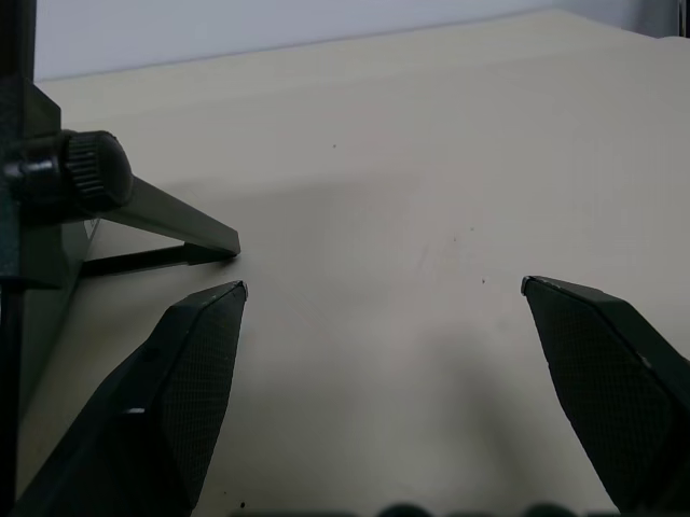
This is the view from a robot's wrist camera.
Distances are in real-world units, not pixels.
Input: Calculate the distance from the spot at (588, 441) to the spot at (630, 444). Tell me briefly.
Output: Roughly 1.1 cm in a straight line.
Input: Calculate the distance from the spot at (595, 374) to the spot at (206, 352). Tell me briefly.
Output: Roughly 7.0 cm in a straight line.
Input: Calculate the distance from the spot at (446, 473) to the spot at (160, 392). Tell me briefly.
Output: Roughly 7.9 cm in a straight line.
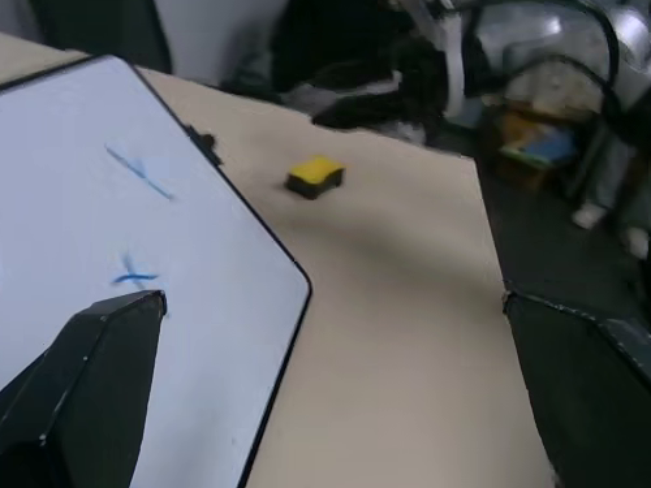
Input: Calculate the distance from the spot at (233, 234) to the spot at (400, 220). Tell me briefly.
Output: Roughly 21.3 cm in a straight line.
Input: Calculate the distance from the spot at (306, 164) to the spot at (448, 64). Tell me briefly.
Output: Roughly 17.9 cm in a straight line.
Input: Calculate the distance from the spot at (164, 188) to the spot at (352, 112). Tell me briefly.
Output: Roughly 18.8 cm in a straight line.
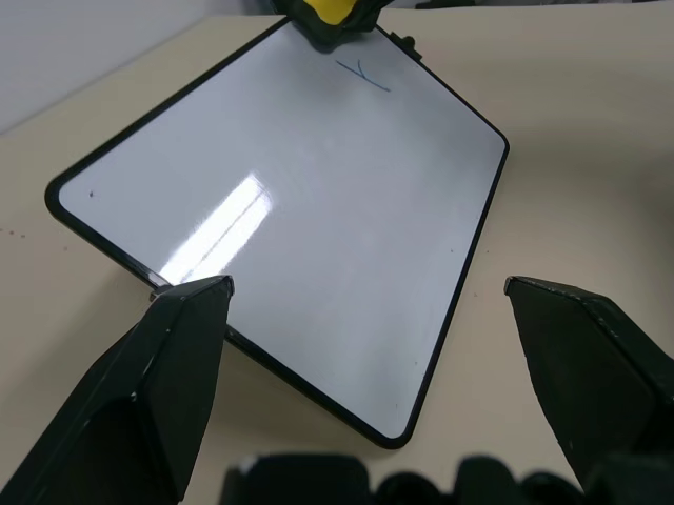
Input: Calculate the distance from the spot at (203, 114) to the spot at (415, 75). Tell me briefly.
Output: Roughly 18.8 cm in a straight line.
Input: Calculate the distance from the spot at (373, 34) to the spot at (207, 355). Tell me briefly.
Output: Roughly 32.3 cm in a straight line.
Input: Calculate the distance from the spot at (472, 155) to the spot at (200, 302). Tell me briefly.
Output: Roughly 28.8 cm in a straight line.
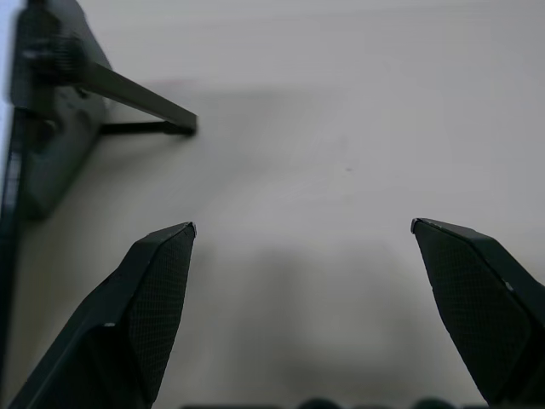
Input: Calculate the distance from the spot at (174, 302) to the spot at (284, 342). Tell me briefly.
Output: Roughly 4.3 cm in a straight line.
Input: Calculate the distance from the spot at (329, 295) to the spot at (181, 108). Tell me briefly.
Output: Roughly 11.0 cm in a straight line.
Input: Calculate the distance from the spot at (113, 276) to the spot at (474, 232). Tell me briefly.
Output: Roughly 8.3 cm in a straight line.
